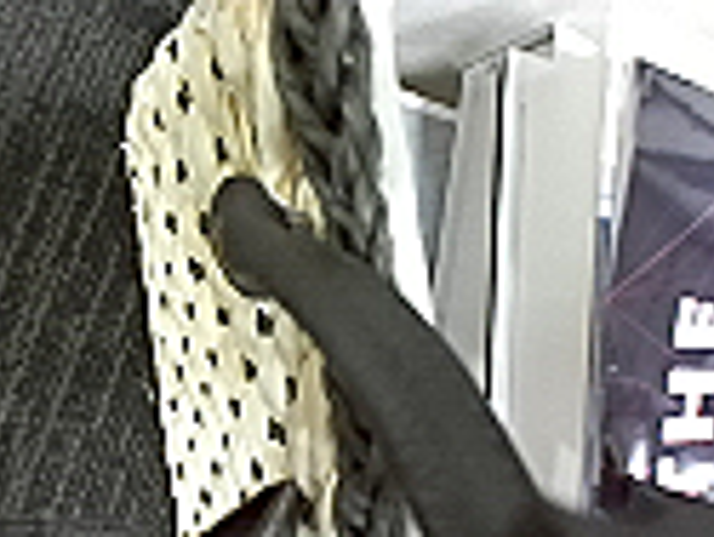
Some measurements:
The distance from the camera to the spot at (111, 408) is 22.0cm.
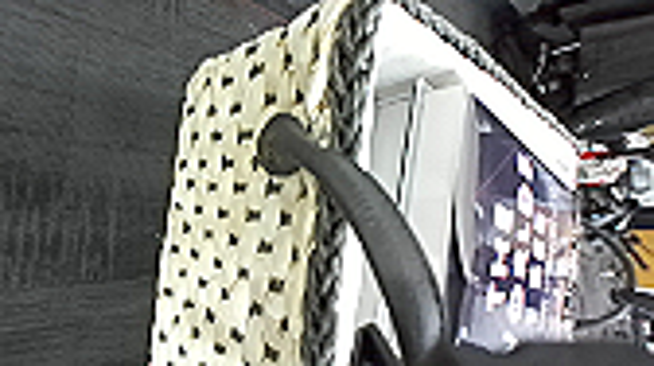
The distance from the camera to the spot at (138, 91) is 59.1cm.
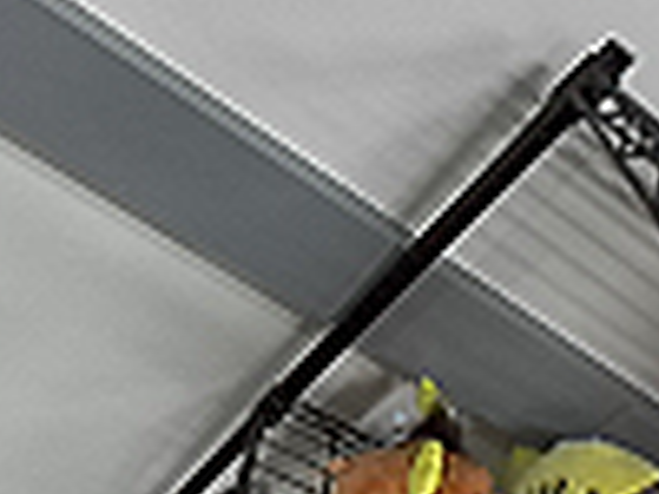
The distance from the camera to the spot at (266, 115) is 51.2cm.
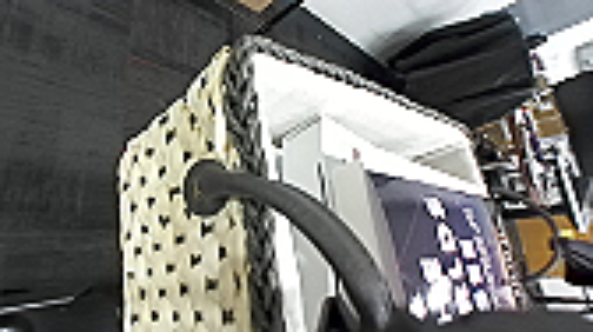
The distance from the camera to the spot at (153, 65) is 110.1cm.
